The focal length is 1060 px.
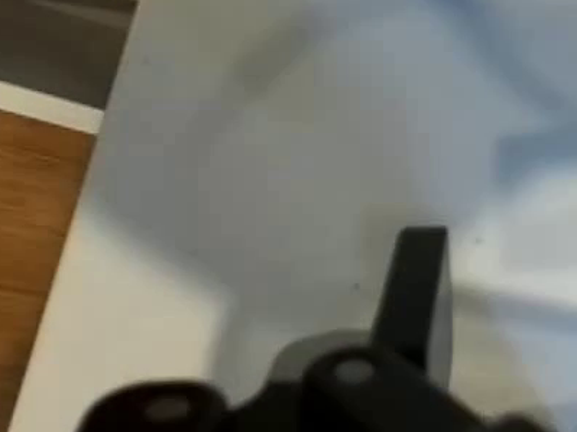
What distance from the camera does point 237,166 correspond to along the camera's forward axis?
187mm

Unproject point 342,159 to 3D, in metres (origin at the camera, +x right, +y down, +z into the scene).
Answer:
(0.009, -0.010, 0.186)

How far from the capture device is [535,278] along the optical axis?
19.7cm

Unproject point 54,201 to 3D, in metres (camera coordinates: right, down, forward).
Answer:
(-0.200, -0.015, 1.008)

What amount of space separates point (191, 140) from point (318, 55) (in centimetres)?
2.6

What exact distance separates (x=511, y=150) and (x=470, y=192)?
11mm

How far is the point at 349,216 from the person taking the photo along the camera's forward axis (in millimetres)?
191

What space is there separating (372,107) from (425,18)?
0.059ft

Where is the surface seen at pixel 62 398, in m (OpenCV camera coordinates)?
(-0.039, 0.032, 0.207)

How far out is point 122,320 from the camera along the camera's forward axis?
20.0 cm

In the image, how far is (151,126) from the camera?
18.4cm

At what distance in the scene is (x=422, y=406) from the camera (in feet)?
0.36

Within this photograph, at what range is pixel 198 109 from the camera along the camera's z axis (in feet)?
0.60

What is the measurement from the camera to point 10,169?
0.99m

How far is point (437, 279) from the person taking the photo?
0.14 metres

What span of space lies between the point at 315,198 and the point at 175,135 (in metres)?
0.03

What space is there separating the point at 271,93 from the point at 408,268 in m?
0.05
